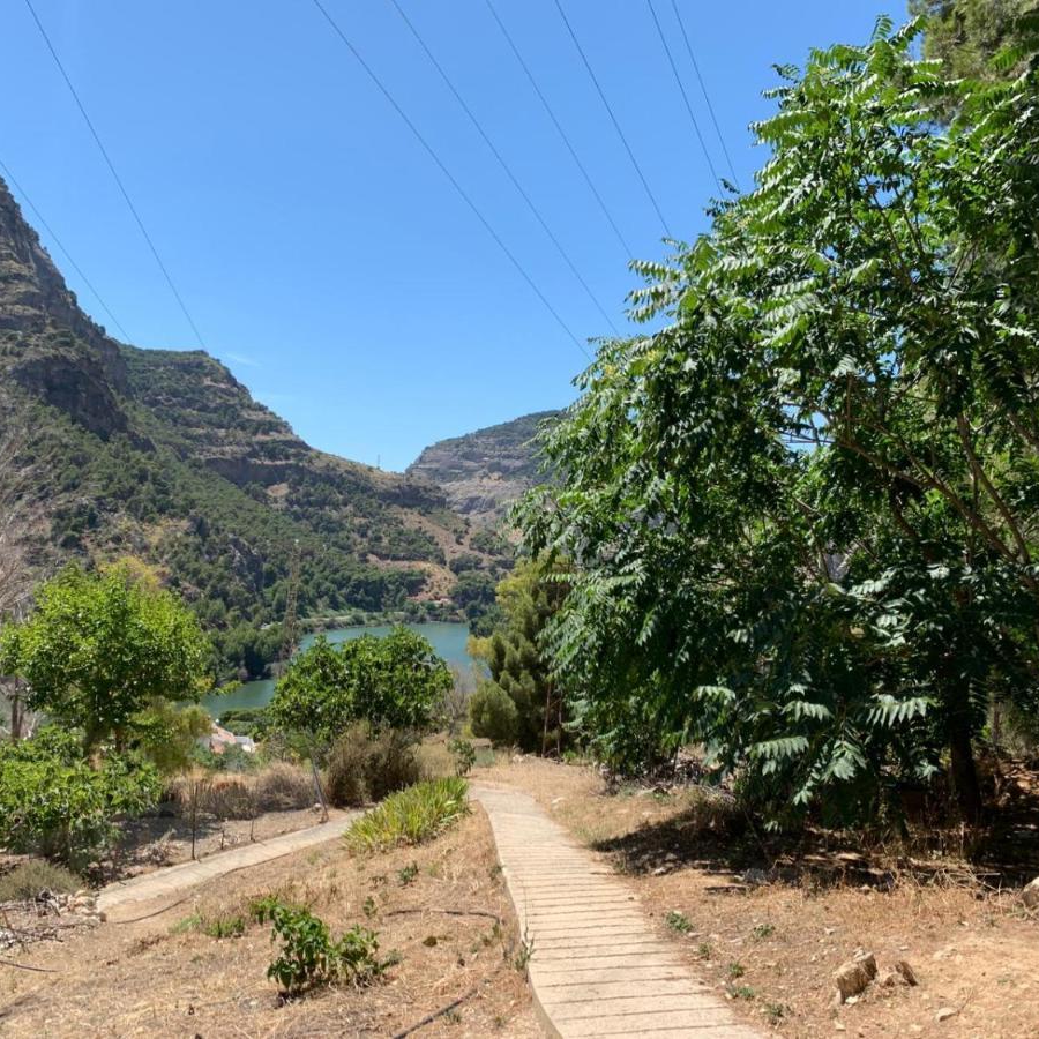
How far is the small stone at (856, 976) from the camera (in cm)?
455.5
